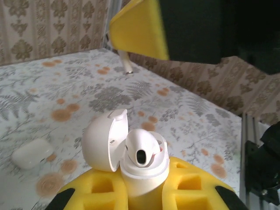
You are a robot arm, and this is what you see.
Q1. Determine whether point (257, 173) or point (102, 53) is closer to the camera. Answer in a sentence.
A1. Point (257, 173) is nearer the lens.

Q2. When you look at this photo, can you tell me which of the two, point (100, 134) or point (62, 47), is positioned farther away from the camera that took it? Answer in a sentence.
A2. Point (62, 47) is further.

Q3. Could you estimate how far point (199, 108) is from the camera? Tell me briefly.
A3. Approximately 63.6 cm.

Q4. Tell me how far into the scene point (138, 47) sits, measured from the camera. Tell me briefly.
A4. Approximately 10.2 cm.

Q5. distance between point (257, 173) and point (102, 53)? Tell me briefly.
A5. Close to 72.7 cm.

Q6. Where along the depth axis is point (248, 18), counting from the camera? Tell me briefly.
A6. 8.7 cm from the camera.

